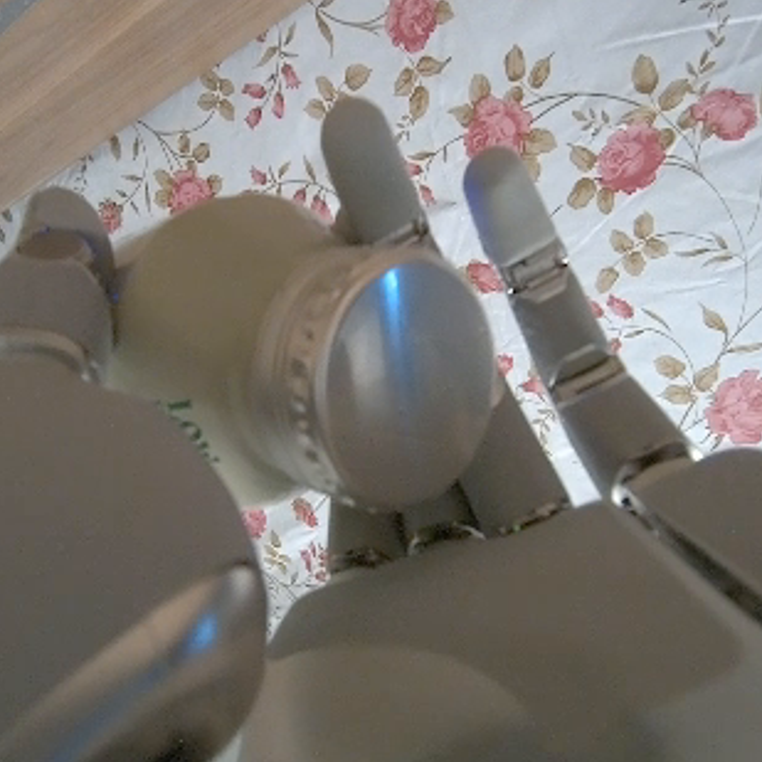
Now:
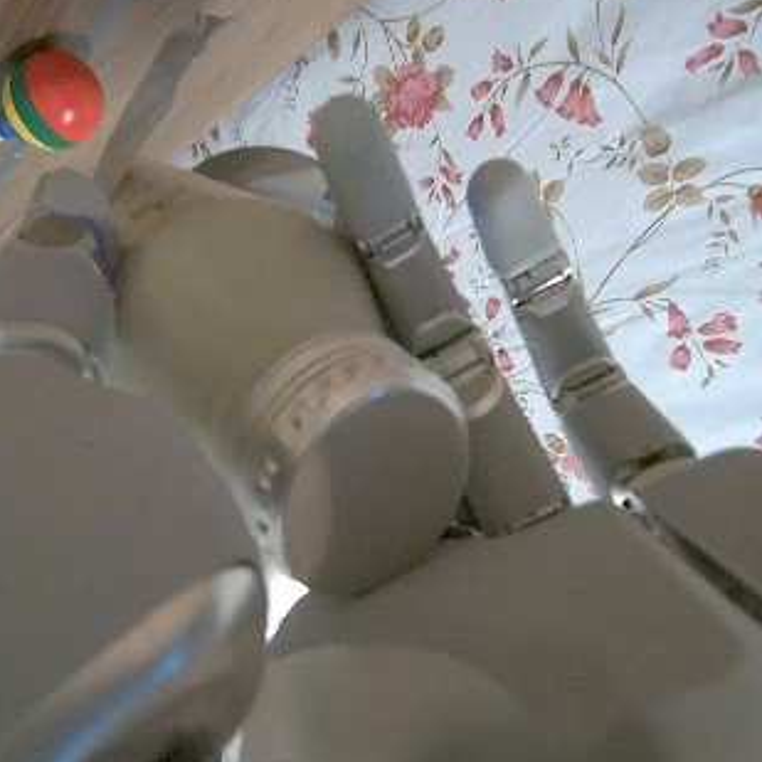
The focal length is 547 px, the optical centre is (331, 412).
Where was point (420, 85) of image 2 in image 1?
[195, 188]
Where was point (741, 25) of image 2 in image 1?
[419, 169]
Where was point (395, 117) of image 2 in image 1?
[178, 212]
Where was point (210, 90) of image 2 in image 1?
out of view
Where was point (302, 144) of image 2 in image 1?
hidden
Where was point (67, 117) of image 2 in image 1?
out of view
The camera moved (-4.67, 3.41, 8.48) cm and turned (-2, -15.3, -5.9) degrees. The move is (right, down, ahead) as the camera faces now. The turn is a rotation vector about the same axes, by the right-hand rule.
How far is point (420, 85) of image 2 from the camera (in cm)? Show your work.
Same point in image 1: (195, 188)
Lens distortion: small, but non-square pixels can throw off triangulation
Depth by eye: about 52.0 cm
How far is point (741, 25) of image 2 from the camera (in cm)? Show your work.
Same point in image 1: (419, 169)
Lens distortion: small, but non-square pixels can throw off triangulation
Depth by eye: about 37.1 cm
